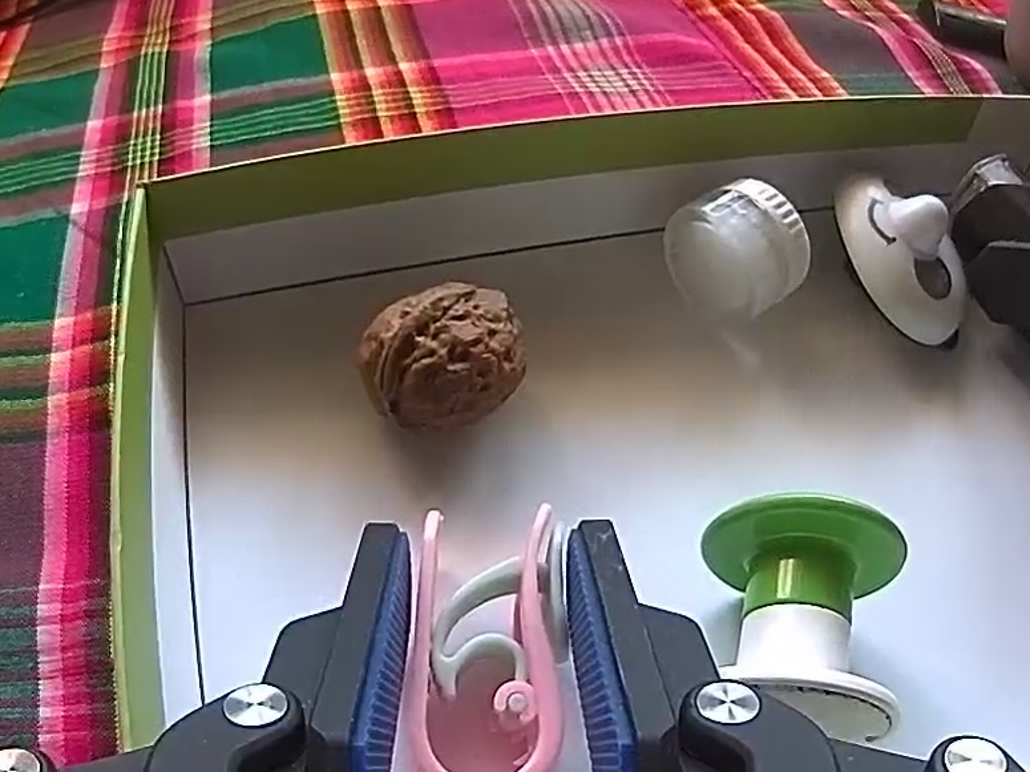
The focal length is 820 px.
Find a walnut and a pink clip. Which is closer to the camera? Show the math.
Walnut: at (443, 355), depth ≈ 13.5 cm
Pink clip: at (480, 710), depth ≈ 10.9 cm
Depths: 10.9 < 13.5
Closer: pink clip
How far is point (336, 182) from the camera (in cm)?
15.6
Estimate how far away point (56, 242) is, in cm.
18.5
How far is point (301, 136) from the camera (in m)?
0.210
